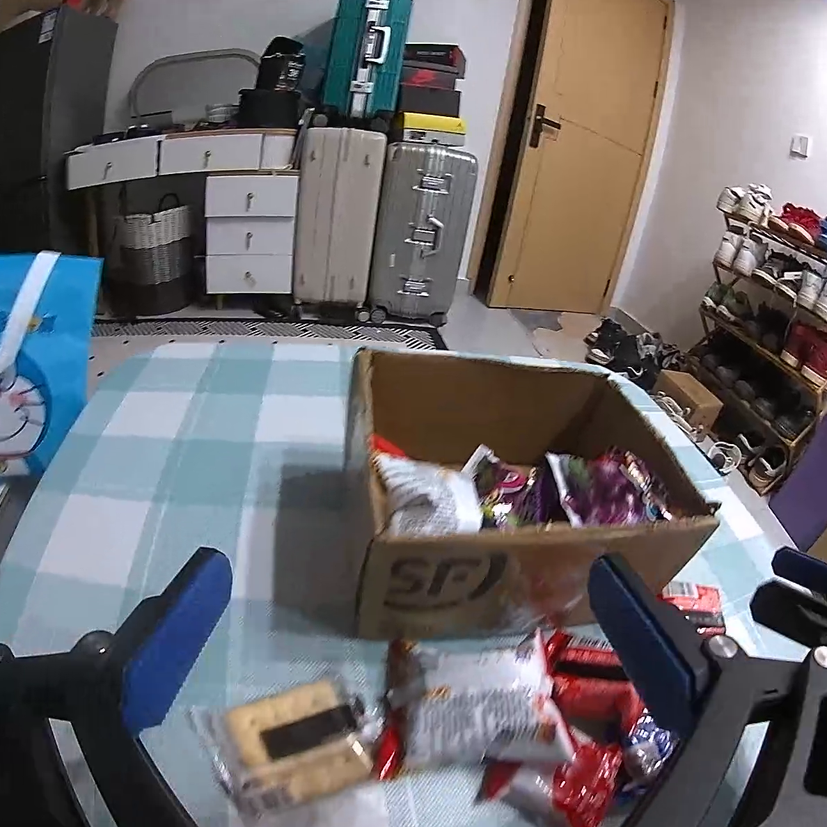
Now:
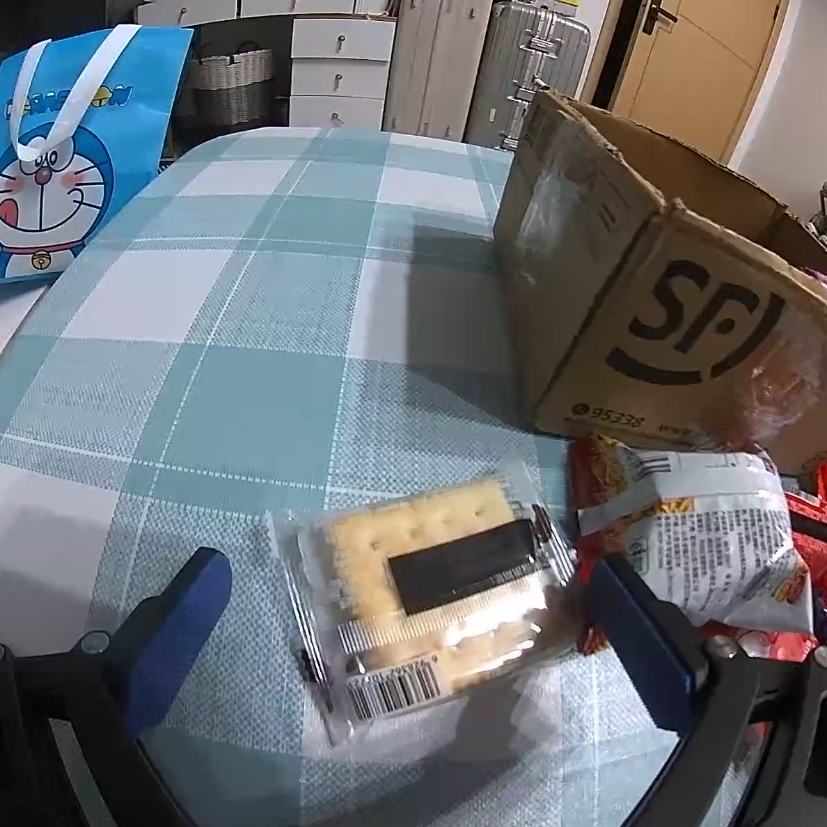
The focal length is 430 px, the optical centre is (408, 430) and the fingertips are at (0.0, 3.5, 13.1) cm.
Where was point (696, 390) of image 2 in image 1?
[463, 608]
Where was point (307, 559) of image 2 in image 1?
[218, 731]
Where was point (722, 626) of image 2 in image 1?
[496, 761]
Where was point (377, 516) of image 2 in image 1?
[253, 707]
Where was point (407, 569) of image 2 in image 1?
[270, 737]
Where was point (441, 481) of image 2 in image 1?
[296, 680]
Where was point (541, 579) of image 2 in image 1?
[354, 739]
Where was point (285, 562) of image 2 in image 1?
[206, 734]
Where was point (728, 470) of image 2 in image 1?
[478, 666]
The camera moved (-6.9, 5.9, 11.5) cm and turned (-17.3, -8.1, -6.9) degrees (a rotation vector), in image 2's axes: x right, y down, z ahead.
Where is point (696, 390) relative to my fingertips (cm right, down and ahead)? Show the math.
In image 1: (463, 608)
Lens distortion: too large to triangulate
Depth ≈ 17.0 cm
Right of the camera ≈ 13.7 cm
Down from the camera ≈ -1.9 cm
Offset = (right, down, depth) - fingertips = (13.7, -1.9, 17.0) - (0.0, 3.5, 13.1) = (13.7, -5.4, 3.9) cm
Between the fingers? no
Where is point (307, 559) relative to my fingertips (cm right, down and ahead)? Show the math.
In image 1: (218, 731)
Lens distortion: too large to triangulate
Depth ≈ 15.3 cm
Right of the camera ≈ -3.8 cm
Down from the camera ≈ 4.8 cm
Offset = (right, down, depth) - fingertips = (-3.8, 4.8, 15.3) - (0.0, 3.5, 13.1) = (-3.8, 1.3, 2.2) cm
Between the fingers? no
